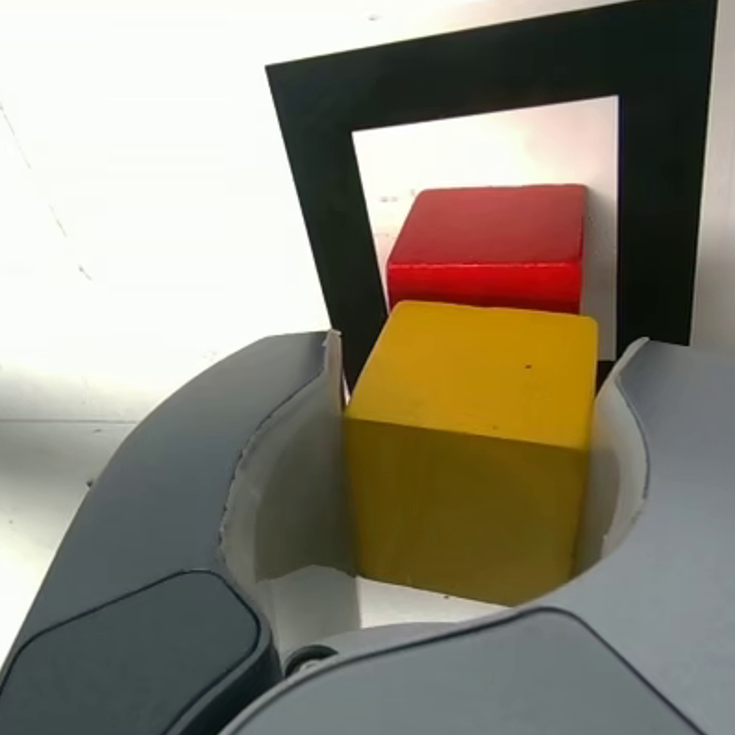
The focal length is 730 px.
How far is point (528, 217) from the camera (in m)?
0.158
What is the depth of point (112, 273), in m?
0.224
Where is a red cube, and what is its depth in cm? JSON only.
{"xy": [495, 247], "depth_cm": 14.9}
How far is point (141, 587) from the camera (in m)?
0.074
